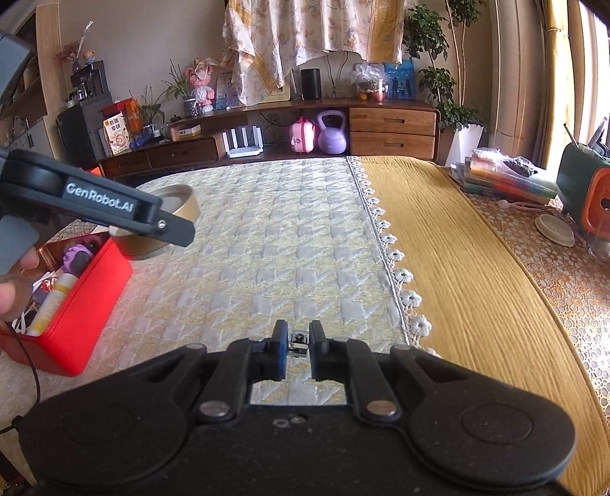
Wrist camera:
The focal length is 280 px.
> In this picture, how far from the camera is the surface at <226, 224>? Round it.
about 41 cm
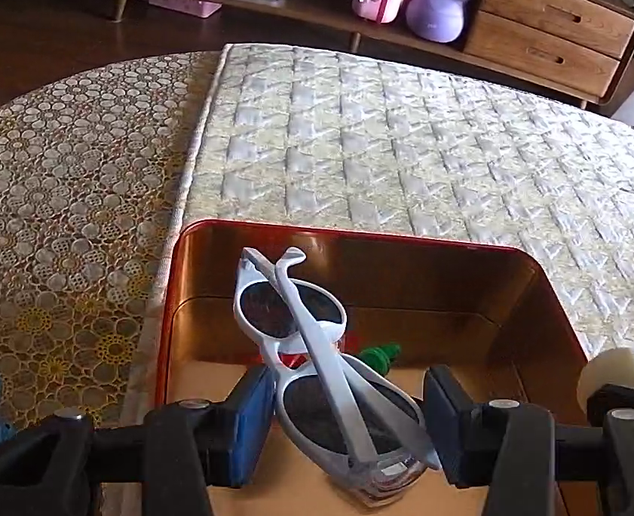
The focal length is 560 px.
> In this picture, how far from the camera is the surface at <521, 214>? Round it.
about 42 cm
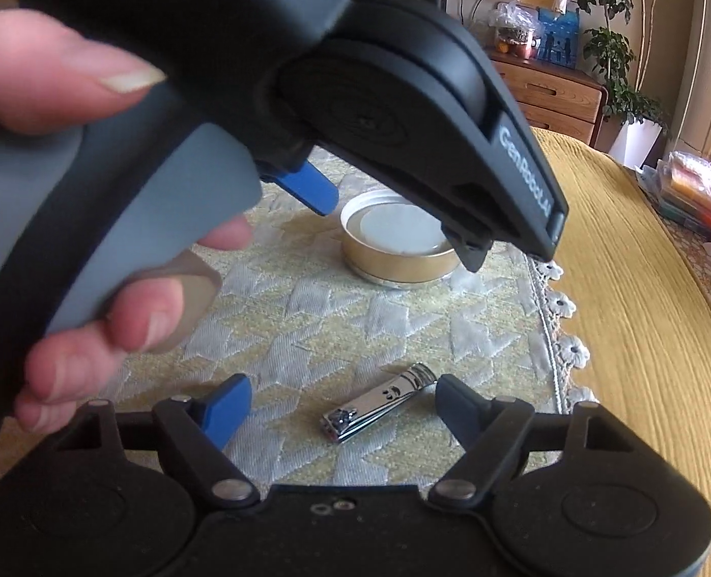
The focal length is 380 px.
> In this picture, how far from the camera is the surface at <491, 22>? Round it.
about 119 cm
